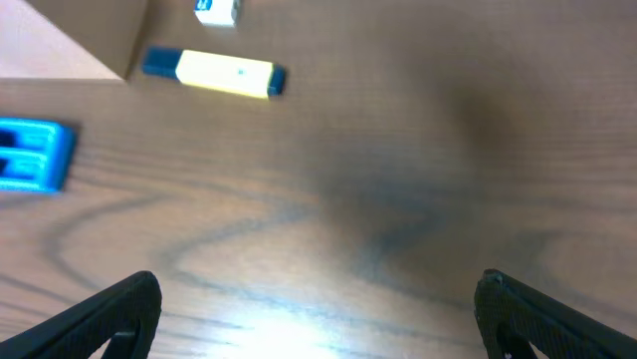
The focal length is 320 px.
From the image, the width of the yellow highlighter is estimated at 0.03 meters.
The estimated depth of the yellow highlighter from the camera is 0.24 meters.
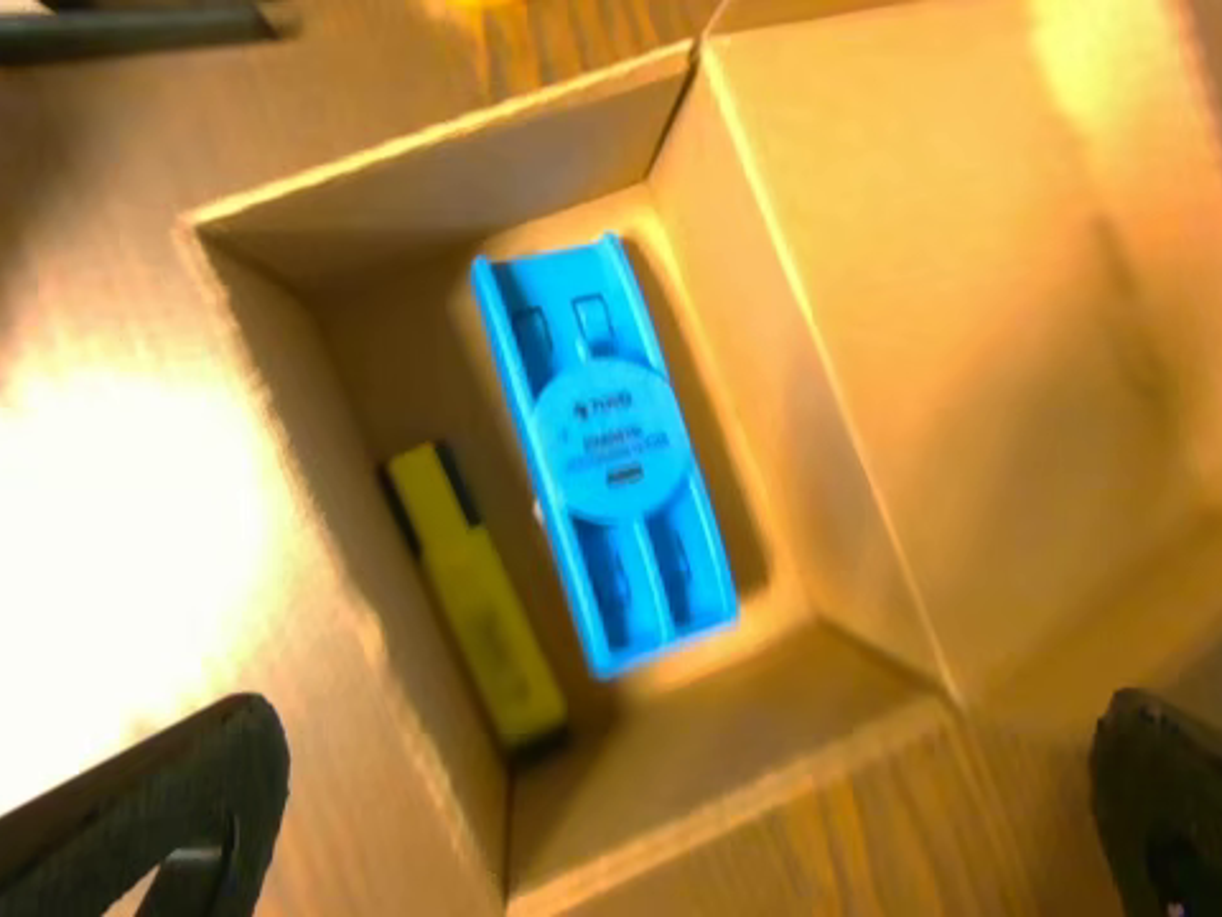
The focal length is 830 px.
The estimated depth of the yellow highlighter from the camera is 0.29 meters.
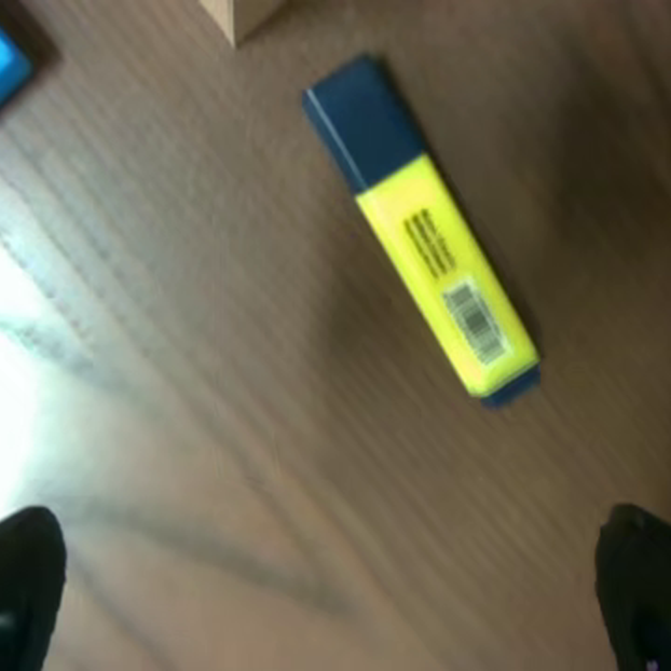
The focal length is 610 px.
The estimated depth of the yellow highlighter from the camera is 0.17 meters.
